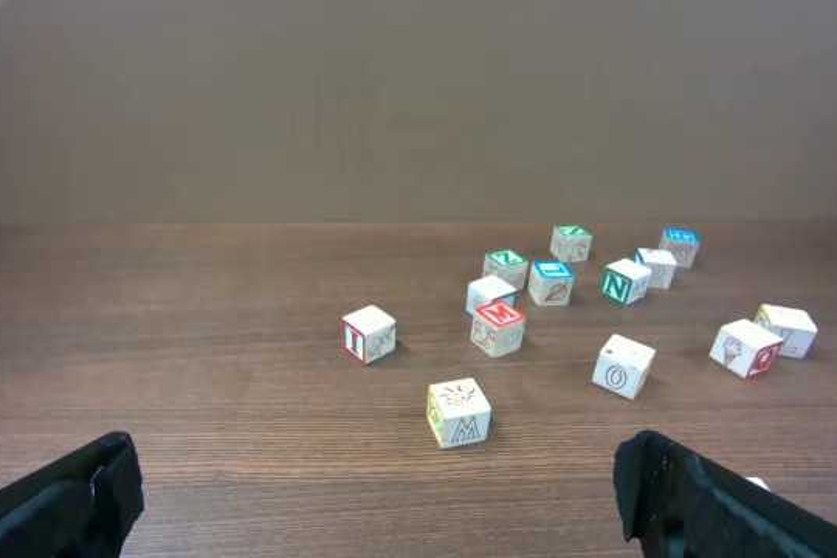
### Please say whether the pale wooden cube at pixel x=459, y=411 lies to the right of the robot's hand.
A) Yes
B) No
A)

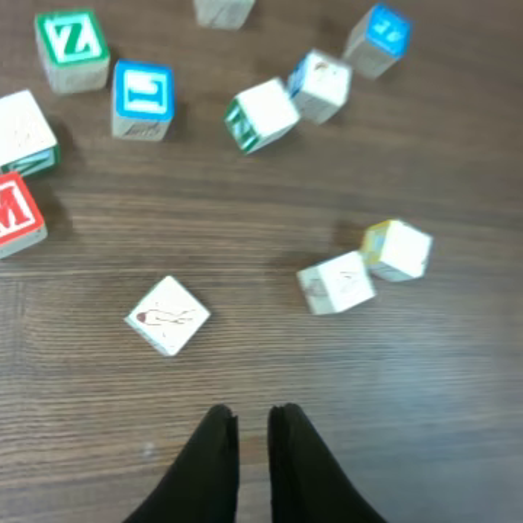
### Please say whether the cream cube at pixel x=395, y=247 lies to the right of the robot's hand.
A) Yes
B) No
A)

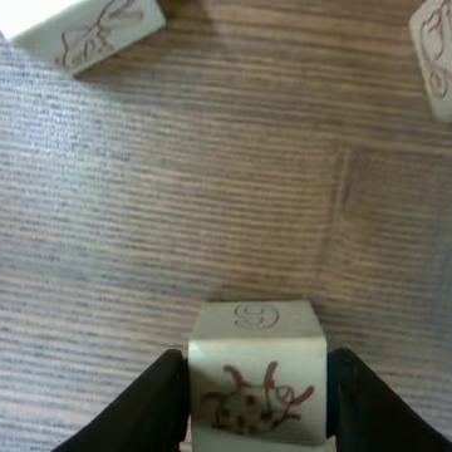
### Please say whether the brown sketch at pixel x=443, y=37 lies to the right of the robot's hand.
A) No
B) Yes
B)

